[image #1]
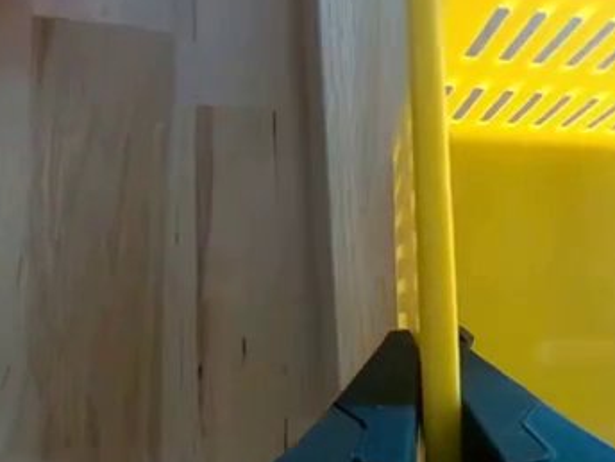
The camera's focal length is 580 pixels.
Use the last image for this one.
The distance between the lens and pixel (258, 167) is 18.7 centimetres.
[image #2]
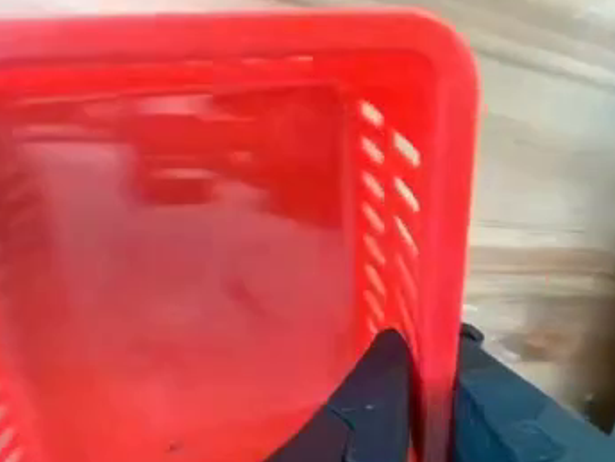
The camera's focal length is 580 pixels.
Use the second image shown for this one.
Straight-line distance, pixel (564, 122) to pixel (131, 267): 11.9 centimetres.
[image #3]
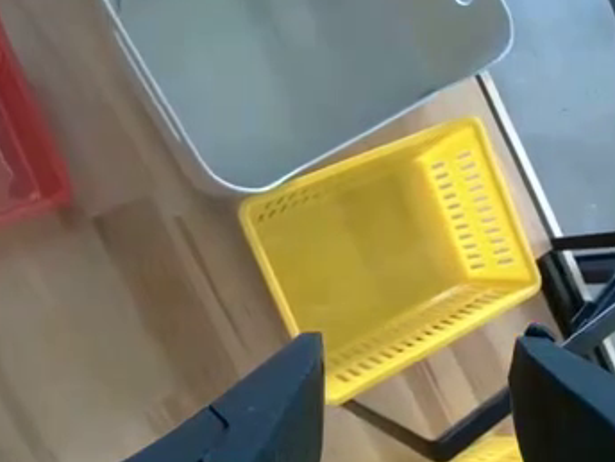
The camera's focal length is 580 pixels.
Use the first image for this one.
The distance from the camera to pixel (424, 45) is 9.1 centimetres.
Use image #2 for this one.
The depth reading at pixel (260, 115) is 13.9 centimetres.
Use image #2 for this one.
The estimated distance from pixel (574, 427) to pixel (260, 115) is 9.9 centimetres.
